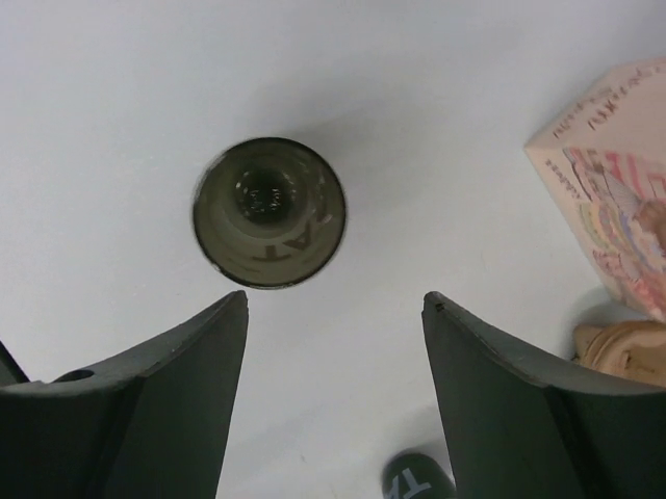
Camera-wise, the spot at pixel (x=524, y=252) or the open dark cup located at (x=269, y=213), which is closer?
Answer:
The open dark cup located at (x=269, y=213).
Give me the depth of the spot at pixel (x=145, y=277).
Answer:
31.8 centimeters.
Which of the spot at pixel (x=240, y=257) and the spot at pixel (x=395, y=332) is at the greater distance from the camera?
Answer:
The spot at pixel (x=395, y=332).
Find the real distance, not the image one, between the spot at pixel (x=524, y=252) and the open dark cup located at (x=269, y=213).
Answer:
24.3 centimeters.
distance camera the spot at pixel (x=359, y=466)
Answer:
41.1 centimeters.
